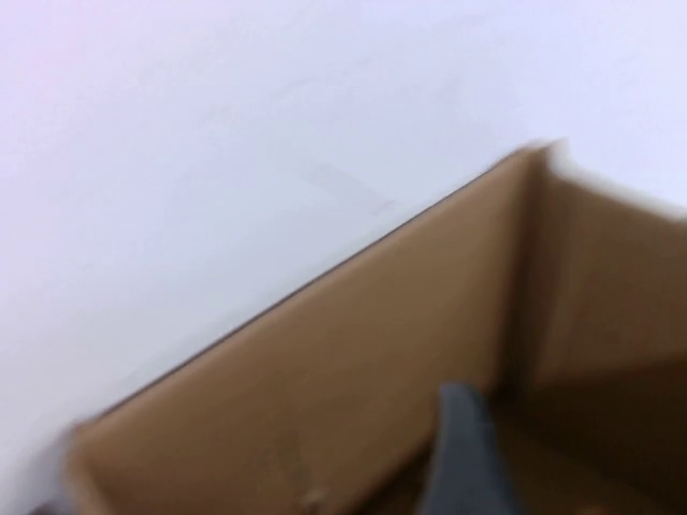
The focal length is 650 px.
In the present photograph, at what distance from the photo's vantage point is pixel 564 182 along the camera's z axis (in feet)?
1.18

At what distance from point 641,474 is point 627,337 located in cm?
10.1

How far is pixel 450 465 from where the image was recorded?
83 mm

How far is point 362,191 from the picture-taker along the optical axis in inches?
12.21

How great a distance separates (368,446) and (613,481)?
16.9 cm

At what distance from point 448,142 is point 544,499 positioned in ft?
0.79

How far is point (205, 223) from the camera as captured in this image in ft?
0.86

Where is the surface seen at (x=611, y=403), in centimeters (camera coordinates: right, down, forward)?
(16.7, 8.5, 40.2)

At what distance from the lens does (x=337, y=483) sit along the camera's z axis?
1.244 feet

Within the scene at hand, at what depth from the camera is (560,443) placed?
17.52 inches

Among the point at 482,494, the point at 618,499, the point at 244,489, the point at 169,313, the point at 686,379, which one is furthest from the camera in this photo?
the point at 618,499

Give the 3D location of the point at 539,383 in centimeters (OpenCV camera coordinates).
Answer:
(13.4, 7.8, 43.7)

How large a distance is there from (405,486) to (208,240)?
235mm

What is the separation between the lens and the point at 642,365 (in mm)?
375

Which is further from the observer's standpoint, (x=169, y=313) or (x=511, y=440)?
(x=511, y=440)

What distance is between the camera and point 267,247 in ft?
0.95

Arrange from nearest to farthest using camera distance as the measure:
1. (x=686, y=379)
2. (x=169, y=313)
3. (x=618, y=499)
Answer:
(x=169, y=313) < (x=686, y=379) < (x=618, y=499)

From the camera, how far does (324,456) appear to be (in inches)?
14.09

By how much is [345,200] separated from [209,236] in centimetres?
7.0

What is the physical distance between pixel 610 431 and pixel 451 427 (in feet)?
1.19

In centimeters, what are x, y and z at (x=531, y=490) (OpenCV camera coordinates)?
(12.4, 14.5, 42.1)

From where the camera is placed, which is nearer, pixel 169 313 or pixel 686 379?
pixel 169 313

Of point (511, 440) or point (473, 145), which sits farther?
point (511, 440)
